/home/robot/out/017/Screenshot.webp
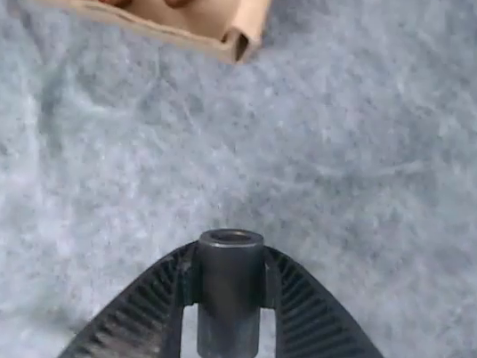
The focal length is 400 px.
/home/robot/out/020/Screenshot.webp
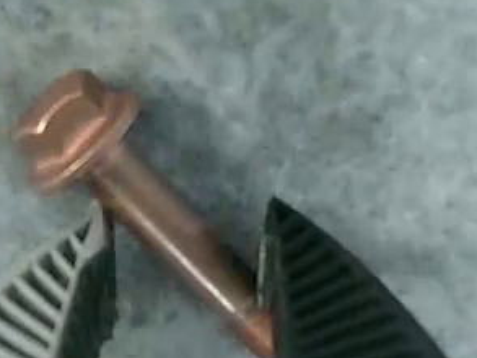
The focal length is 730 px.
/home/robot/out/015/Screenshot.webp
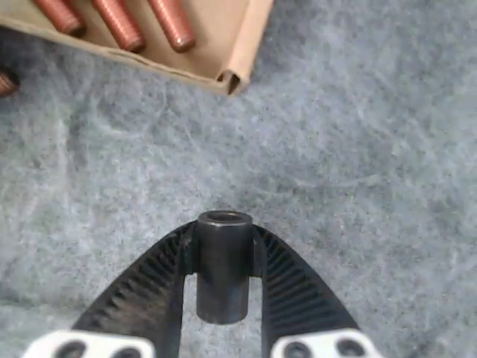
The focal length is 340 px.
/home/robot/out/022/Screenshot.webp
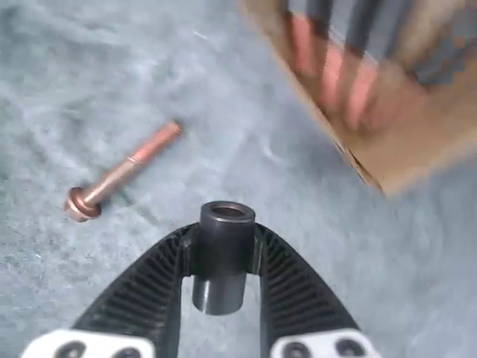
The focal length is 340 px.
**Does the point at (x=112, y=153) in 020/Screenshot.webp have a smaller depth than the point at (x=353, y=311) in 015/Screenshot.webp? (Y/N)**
Y.

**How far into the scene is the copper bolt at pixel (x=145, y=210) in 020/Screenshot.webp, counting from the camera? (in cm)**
11

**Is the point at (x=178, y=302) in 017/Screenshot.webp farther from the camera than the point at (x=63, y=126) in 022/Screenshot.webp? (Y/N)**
N.

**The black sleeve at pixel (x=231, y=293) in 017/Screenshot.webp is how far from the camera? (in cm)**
11

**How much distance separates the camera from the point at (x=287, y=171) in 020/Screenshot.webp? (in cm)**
12

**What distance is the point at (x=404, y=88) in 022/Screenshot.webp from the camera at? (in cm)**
16

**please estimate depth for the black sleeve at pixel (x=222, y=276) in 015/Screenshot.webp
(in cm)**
11

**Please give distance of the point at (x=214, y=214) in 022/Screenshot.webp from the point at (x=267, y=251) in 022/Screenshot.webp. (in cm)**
2

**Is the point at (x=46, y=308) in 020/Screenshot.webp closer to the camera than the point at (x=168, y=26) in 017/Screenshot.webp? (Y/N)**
Y.

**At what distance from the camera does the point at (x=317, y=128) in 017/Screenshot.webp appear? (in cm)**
13

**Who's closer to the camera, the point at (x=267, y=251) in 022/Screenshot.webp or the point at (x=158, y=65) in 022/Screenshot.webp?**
point at (x=267, y=251) in 022/Screenshot.webp

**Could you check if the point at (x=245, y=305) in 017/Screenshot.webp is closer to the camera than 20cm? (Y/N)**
Y.

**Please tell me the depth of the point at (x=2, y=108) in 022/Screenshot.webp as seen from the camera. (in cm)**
16

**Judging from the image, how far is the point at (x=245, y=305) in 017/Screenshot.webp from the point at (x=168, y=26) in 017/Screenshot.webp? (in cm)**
9

